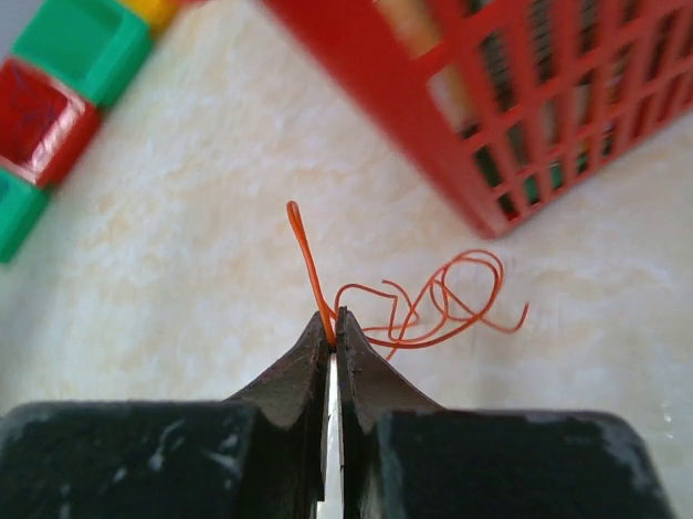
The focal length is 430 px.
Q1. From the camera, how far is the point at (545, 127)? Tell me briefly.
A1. Estimated at 177 millimeters.

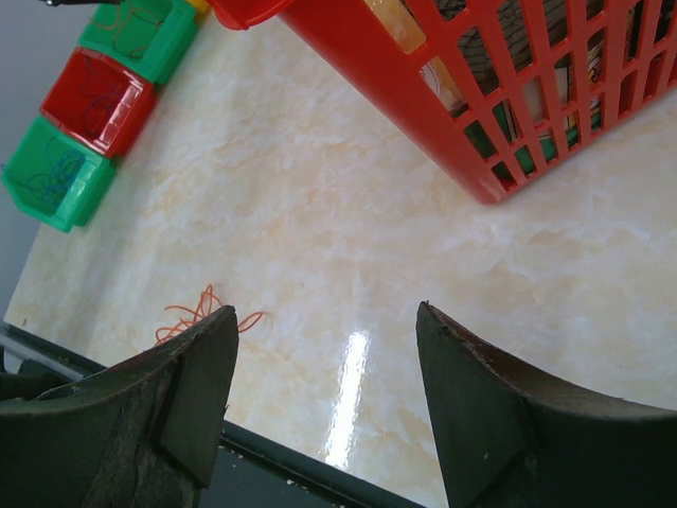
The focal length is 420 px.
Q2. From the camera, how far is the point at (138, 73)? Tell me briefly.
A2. Estimated at 564 millimeters.

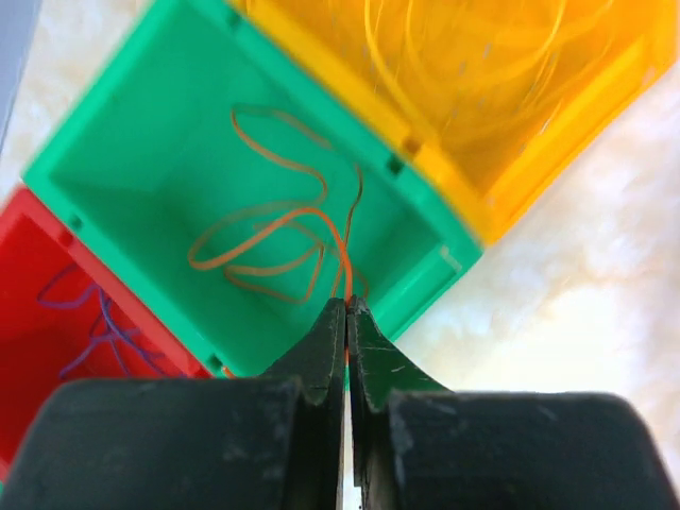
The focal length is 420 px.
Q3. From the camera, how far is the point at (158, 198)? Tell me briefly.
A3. Estimated at 255 millimeters.

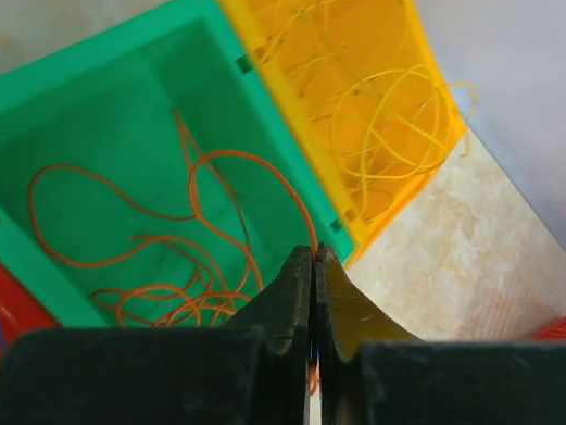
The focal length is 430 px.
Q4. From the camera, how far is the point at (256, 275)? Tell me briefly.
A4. Estimated at 274 millimeters.

